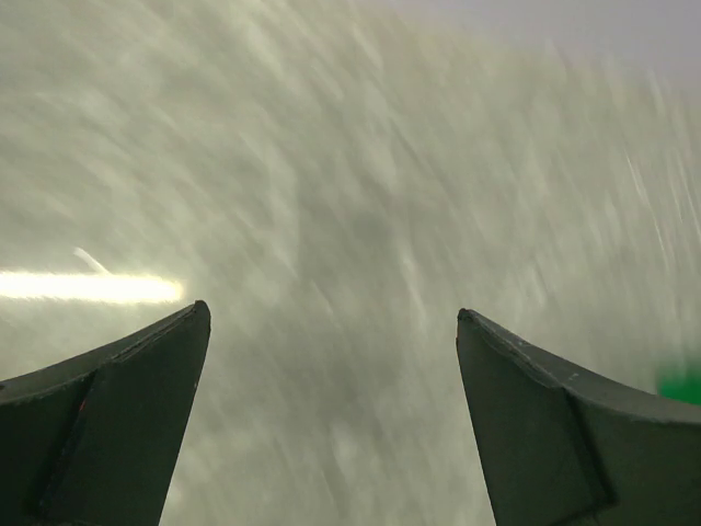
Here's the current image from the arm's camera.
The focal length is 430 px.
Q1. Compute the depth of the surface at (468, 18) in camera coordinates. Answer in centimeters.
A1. 40.6 centimeters

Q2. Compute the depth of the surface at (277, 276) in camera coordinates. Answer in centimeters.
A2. 32.8 centimeters

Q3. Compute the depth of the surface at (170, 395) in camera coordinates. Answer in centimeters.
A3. 11.7 centimeters

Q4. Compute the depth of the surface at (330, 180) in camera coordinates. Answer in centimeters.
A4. 35.0 centimeters

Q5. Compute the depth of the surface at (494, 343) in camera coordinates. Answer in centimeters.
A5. 11.3 centimeters

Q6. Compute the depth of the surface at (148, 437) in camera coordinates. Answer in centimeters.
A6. 10.5 centimeters

